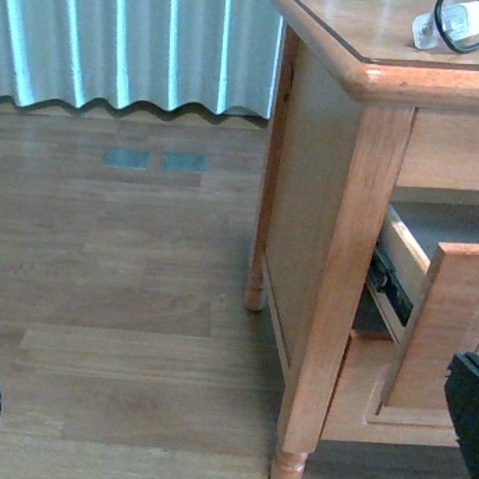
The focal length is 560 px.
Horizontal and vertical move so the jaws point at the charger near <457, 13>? right: 19.7 cm and up: 2.9 cm
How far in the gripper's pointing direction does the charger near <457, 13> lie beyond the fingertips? roughly 34.6 cm
